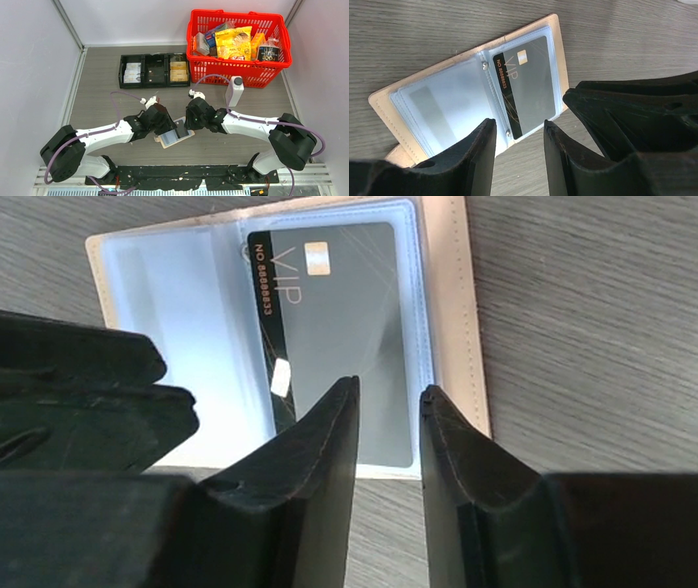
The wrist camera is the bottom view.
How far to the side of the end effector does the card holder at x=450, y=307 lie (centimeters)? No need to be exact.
right by 2 centimetres
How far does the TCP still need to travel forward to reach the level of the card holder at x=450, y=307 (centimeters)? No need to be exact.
roughly 3 centimetres
